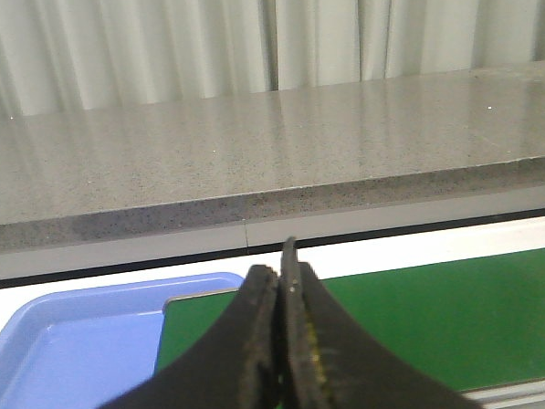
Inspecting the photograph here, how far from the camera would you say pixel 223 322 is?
0.09 metres

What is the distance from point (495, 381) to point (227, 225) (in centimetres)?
37.3

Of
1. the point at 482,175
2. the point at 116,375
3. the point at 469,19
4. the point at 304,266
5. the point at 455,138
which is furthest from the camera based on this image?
the point at 469,19

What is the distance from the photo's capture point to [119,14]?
1.07m

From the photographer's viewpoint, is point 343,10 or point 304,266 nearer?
point 304,266

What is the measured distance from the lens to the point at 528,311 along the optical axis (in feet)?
1.25

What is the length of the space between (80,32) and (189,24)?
255mm

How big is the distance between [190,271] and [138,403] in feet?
1.83

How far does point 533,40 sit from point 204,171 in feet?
3.38

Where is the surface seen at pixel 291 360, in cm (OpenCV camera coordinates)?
(0.3, 2.8, 8.2)

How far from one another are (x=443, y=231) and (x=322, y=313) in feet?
1.96

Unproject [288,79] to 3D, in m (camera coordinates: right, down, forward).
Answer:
(0.041, -0.333, 1.185)

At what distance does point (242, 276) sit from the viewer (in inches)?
23.21

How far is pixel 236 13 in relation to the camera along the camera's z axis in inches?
43.46

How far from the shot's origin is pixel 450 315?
0.39 metres

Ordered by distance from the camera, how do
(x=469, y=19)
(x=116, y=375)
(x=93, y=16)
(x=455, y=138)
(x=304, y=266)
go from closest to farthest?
(x=304, y=266), (x=116, y=375), (x=455, y=138), (x=93, y=16), (x=469, y=19)

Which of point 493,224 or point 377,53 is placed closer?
point 493,224

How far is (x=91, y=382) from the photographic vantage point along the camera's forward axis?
44.7 centimetres

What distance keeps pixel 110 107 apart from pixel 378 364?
121.7 cm

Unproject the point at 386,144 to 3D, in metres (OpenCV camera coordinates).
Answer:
(0.186, -0.098, 0.725)

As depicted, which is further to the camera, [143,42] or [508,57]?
[508,57]

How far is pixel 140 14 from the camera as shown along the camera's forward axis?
1.07m

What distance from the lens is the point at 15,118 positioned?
1156 millimetres
